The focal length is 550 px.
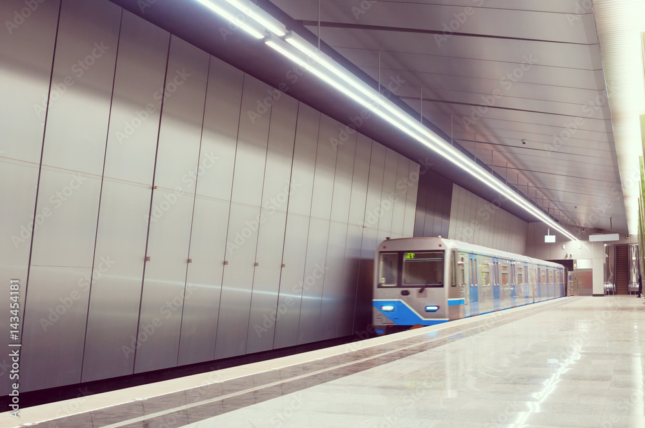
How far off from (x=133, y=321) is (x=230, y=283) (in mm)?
2642

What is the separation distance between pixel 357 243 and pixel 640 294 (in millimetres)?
32208

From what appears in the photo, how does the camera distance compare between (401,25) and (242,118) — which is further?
(242,118)

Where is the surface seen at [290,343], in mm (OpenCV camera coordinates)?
(-790, 3200, 13602)

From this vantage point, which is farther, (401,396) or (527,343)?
(527,343)

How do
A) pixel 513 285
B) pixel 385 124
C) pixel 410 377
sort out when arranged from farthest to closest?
1. pixel 513 285
2. pixel 385 124
3. pixel 410 377

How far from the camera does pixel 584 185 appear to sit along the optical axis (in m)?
20.0

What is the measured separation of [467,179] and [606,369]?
17991 mm

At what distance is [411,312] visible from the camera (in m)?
13.9

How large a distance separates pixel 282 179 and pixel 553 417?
9.82 metres

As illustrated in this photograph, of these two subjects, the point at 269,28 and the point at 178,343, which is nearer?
the point at 269,28

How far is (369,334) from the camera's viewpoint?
17.7 m

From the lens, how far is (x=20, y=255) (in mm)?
7332

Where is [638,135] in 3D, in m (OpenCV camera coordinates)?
(7.26, -1.80, 12.61)

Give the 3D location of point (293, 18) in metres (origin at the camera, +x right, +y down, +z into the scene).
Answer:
(-0.48, -3.24, 9.10)

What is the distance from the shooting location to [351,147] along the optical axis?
52.6ft

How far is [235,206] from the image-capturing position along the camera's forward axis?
1150 centimetres

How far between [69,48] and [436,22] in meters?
5.39

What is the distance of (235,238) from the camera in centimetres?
1154

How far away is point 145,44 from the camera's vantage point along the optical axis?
9188mm

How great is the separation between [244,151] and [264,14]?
564 centimetres

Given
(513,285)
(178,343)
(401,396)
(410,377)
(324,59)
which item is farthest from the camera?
(513,285)

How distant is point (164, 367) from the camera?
964 centimetres
